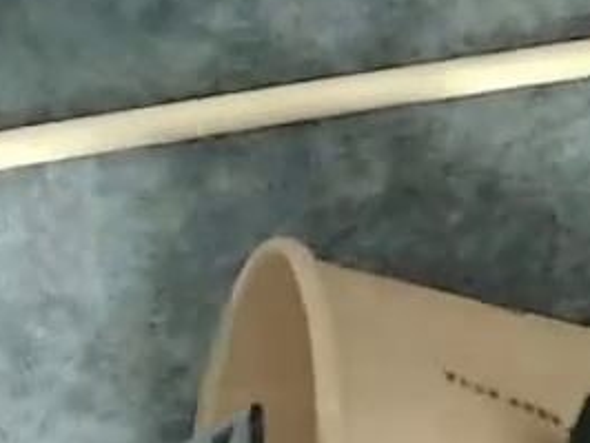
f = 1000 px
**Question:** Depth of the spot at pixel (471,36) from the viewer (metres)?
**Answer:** The spot at pixel (471,36) sits about 0.159 m away.

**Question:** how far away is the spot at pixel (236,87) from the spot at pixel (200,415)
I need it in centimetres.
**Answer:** My estimate is 5.8 cm.

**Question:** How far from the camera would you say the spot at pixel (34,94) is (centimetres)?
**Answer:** Around 16.2 cm.

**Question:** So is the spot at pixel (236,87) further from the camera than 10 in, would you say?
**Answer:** No.

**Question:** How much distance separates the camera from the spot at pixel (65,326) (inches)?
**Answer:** It's roughly 6.9 in from the lens.

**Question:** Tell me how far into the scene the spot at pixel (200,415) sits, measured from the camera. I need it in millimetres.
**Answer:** Somewhere near 176 mm.

